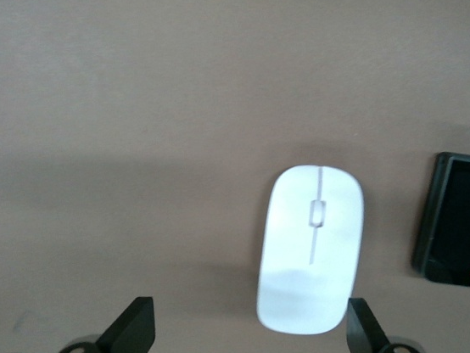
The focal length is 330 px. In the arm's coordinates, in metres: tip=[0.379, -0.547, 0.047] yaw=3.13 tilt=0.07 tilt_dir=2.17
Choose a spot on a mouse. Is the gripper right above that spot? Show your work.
Mouse: at (315, 211)
Where the gripper would land: (252, 278)
Offset right in the image ≈ 0.037 m
Offset up in the image ≈ 0.048 m
Image right, in the arm's axes = (cos(yaw), sin(yaw)) = (cos(3.13), sin(3.13)) = (-1.000, 0.012)
Image up, in the arm's axes = (-sin(yaw), cos(yaw)) = (-0.012, -1.000)
Move = offset right · image right + offset up · image up = 0.037 · (-1.000, 0.012) + 0.048 · (-0.012, -1.000) = (-0.038, -0.048) m
Target = tip + move = (0.379, -0.547) + (-0.038, -0.048) = (0.341, -0.595) m
Length of the move = √((-0.038)² + (-0.048)²) = 0.061 m
Lined up (within 0.02 m)? 0.061 ≥ 0.02, so no
